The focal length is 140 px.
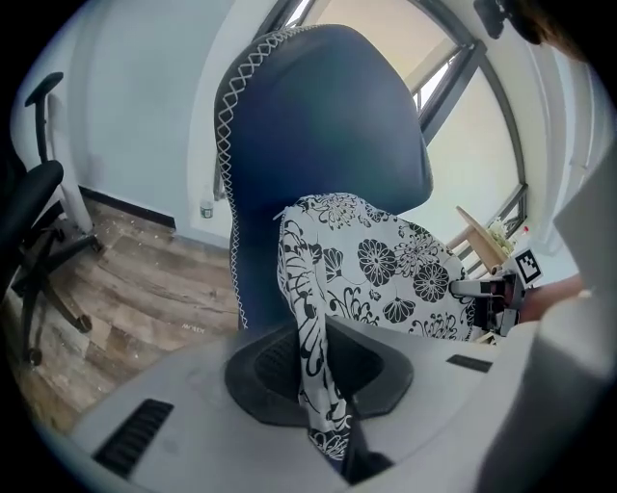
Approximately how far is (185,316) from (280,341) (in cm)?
59.9

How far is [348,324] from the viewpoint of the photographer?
8.6cm

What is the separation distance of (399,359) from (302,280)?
74mm

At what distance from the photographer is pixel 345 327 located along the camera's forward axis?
81 millimetres

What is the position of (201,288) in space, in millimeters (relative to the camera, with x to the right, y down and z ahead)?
(-439, 175, 503)

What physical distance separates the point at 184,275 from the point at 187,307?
141 millimetres

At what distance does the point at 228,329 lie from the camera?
1.485 ft

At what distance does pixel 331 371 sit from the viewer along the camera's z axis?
0.278 ft

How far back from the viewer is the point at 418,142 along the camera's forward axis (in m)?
0.22

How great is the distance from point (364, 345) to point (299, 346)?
44mm

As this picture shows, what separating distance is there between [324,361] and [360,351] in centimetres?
3.8

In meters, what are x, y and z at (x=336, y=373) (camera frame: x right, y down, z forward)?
(0.019, 0.086, 0.079)

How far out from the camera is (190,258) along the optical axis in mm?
552

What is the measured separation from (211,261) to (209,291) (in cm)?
14.5

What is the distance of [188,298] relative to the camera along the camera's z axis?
45.3 cm

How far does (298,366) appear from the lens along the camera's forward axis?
0.08m

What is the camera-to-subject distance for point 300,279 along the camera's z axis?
0.10 meters

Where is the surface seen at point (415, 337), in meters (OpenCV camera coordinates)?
(0.054, 0.047, 0.058)
